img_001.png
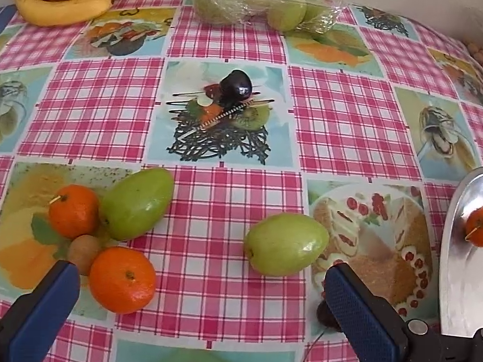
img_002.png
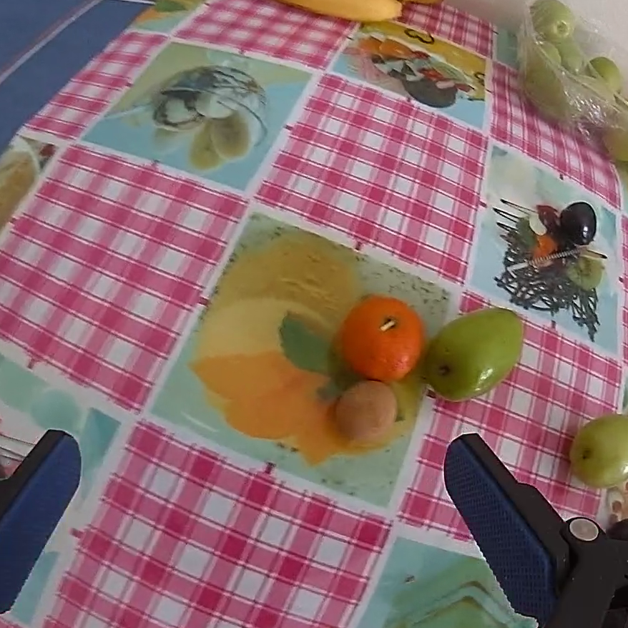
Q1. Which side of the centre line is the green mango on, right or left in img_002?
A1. right

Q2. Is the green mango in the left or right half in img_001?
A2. left

